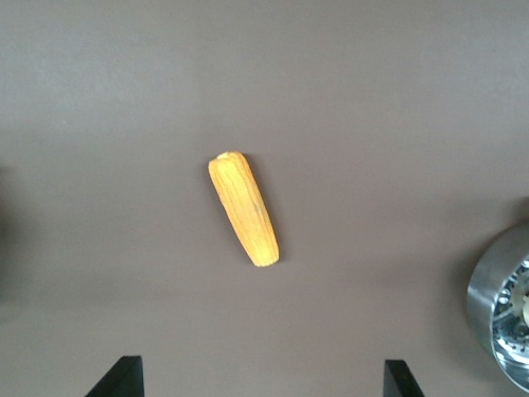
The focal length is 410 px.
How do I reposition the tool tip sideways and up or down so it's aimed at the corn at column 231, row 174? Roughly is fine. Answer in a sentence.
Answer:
Lining up the fingers on the corn at column 231, row 174 means moving them 0.06 m to the left and 0.07 m up.
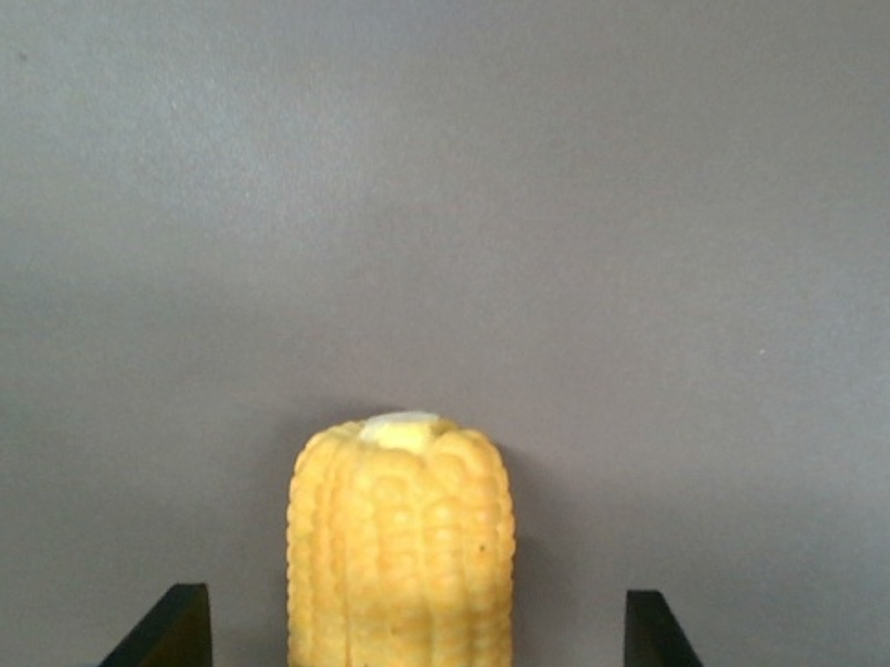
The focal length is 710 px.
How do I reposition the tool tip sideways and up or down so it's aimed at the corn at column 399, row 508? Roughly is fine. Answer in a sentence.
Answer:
Lining up the fingers on the corn at column 399, row 508 means moving them 0.00 m to the left and 0.03 m up.
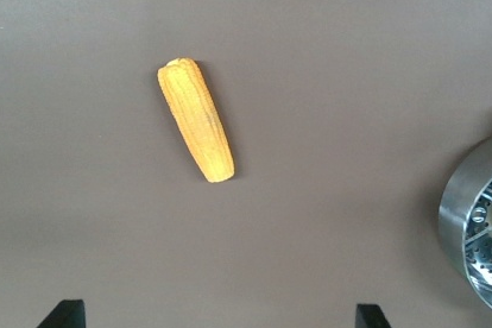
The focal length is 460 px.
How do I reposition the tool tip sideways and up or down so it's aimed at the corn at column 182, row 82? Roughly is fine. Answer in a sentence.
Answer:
Lining up the fingers on the corn at column 182, row 82 means moving them 0.07 m to the left and 0.09 m up.
